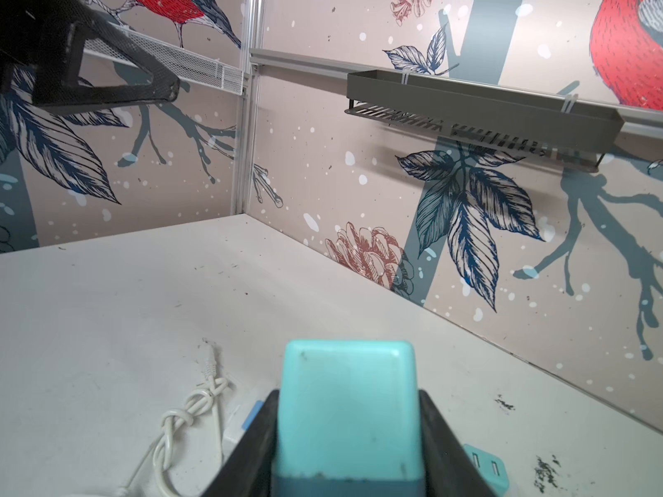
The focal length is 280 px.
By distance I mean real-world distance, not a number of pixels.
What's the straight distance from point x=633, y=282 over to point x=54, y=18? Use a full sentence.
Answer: The actual distance between point x=633, y=282 and point x=54, y=18 is close to 29.3 inches.
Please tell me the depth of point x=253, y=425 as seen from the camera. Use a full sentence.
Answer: As far as I can tell, point x=253, y=425 is 3.1 inches from the camera.
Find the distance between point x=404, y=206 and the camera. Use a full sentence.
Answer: Seen from the camera, point x=404, y=206 lies at a depth of 25.4 inches.
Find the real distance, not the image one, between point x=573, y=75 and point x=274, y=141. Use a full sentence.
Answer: A straight line from point x=573, y=75 to point x=274, y=141 would be 27.2 inches long.
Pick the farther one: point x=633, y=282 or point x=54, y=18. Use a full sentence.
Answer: Of the pair point x=633, y=282 and point x=54, y=18, the one farther out is point x=633, y=282.
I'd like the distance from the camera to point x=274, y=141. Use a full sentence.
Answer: Measured from the camera, point x=274, y=141 is 32.5 inches away.
